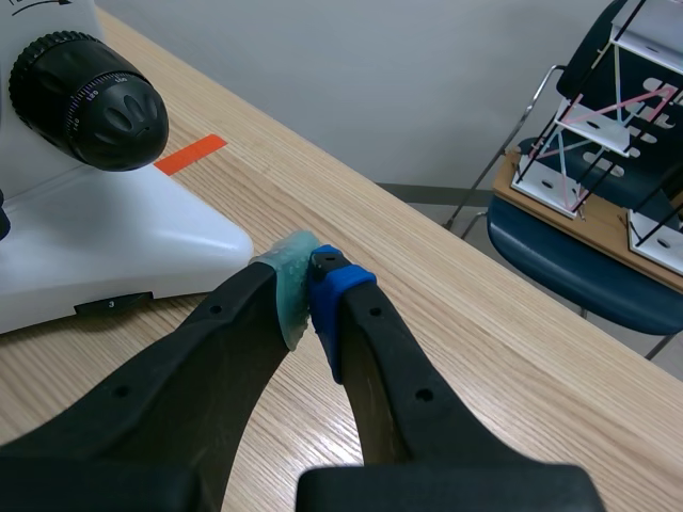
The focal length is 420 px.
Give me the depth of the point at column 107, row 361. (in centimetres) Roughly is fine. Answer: 25 centimetres
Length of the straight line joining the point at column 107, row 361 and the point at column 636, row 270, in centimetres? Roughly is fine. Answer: 99 centimetres
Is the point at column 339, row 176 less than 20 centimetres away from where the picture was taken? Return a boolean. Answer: false
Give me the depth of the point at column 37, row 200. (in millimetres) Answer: 235 millimetres
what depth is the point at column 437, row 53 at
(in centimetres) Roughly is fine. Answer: 109 centimetres
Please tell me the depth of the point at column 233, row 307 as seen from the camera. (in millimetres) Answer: 92 millimetres
